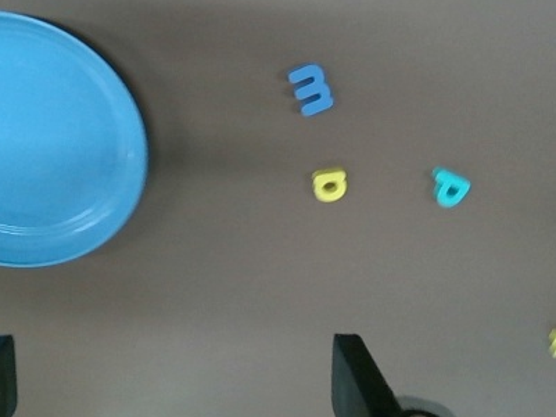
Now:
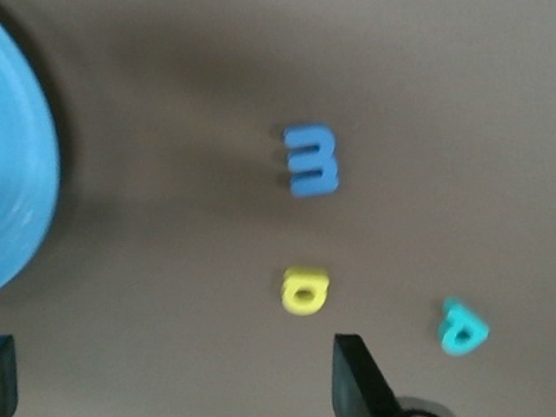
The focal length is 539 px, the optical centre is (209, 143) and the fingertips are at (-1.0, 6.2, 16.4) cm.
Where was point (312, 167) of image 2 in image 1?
[312, 93]
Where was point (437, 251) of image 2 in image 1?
[418, 133]
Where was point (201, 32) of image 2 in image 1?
[217, 20]
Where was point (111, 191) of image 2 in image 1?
[179, 141]
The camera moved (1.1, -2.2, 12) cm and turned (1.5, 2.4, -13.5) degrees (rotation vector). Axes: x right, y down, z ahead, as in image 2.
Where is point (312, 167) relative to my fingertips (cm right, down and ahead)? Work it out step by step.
In image 1: (312, 93)
Lens distortion: small
With the camera's turn undone = (312, 93) rotated by (-1.5, -2.4, 13.5) degrees = (296, 130)
Parallax in y = 130 - 167 = -37 px
Pixels from centre = 130 - 143 = -13 px
Depth = (focal length × move down - pixels from centre × move ahead) / parallax = (539 × (-2.2) - (-13) × 12) / (-37) = (-1185.8 - (-156)) / (-37) = -1029.8 / (-37) = 27.8 cm
Right of the camera = (x - centre x) × depth / focal length = (312 - 209) × 27.8 / 539 = 5.3 cm
Down from the camera = (y - centre y) × depth / focal length = (167 - 143) × 27.8 / 539 = 1.2 cm
From the fingertips = (right, down, depth) - fingertips = (5.3, 1.2, 27.8) - (-1.0, 6.2, 16.4) = (6.3, -5.0, 11.4) cm
Between the fingers? no
